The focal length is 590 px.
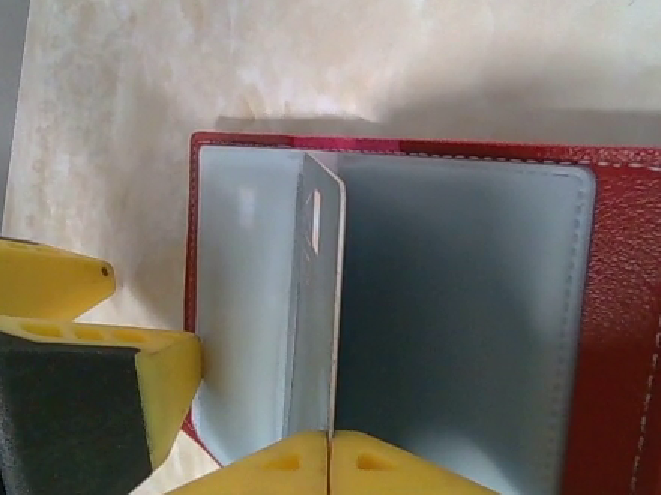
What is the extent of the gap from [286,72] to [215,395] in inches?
3.87

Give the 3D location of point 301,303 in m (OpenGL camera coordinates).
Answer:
(-0.007, -0.013, -0.133)

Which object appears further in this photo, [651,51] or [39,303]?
[39,303]

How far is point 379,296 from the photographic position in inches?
4.77

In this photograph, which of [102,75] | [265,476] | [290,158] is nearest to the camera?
[265,476]

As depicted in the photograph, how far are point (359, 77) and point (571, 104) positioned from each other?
0.058 m

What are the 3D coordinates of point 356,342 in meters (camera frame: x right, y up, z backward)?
(0.006, -0.020, -0.126)

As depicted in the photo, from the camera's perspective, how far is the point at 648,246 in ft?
0.271

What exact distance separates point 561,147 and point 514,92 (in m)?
0.018

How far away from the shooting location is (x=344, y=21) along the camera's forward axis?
0.149 metres

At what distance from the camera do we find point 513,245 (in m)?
0.097

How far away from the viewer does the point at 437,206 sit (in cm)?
10.9

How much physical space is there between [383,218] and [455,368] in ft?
0.106

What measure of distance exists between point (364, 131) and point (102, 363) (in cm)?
8.6

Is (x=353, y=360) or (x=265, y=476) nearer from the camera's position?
(x=265, y=476)

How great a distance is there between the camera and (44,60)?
40.5cm

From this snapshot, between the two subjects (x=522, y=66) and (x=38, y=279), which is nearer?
(x=522, y=66)

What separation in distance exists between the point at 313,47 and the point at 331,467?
11.6 centimetres

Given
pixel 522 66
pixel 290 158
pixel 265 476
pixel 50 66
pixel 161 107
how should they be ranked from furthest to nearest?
pixel 50 66 > pixel 161 107 > pixel 290 158 > pixel 522 66 > pixel 265 476

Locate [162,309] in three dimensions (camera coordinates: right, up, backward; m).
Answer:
(-0.066, -0.025, -0.233)

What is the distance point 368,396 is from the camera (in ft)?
0.407

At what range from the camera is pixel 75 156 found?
33.6 cm

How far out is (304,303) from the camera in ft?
0.423
